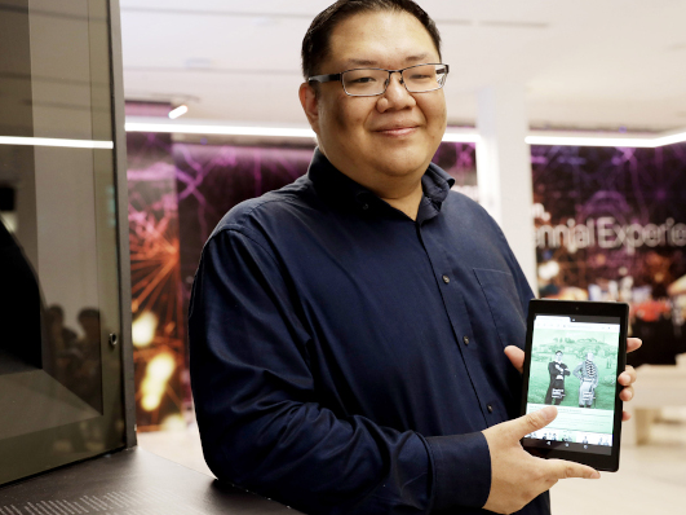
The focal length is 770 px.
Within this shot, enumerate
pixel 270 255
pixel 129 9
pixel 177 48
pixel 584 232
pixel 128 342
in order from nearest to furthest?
1. pixel 128 342
2. pixel 270 255
3. pixel 129 9
4. pixel 177 48
5. pixel 584 232

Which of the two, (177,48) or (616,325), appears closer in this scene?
(616,325)

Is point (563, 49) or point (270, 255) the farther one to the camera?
point (563, 49)

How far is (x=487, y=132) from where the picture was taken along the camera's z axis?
268 inches

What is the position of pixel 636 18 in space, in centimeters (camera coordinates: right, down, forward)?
(201, -163, 539)

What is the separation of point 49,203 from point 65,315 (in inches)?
4.9

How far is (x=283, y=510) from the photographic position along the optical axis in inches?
24.9

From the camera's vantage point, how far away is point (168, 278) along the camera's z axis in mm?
7206

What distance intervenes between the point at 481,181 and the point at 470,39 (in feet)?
5.04

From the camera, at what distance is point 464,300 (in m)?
1.22

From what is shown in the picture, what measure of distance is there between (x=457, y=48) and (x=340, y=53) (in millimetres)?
4869

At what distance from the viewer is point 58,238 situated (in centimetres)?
83

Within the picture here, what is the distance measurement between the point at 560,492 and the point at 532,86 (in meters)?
4.72

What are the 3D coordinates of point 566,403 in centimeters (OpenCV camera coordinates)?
(33, 22, 117)

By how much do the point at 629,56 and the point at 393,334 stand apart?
19.6 ft

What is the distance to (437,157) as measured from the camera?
871cm

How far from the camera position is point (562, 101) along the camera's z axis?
26.2 feet

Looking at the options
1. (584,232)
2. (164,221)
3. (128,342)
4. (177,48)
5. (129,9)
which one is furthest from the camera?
(584,232)

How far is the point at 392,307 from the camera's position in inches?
44.5

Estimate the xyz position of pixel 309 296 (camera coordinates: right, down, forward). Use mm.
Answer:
(-47, 55, 1074)

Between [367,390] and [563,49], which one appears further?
[563,49]

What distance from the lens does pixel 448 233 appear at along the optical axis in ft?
4.29

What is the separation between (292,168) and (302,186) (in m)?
7.15
